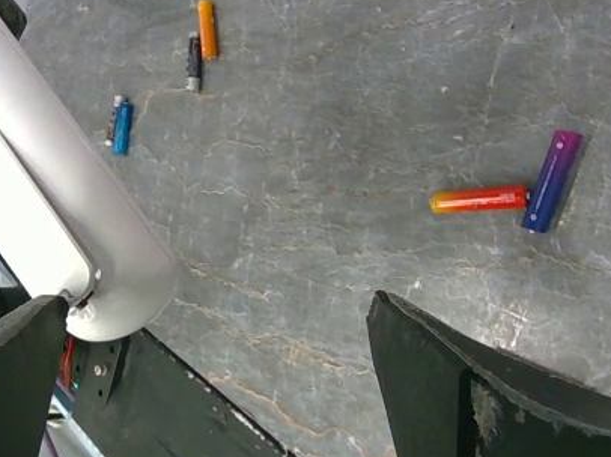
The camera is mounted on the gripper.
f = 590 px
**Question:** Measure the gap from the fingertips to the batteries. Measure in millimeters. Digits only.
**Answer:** 167

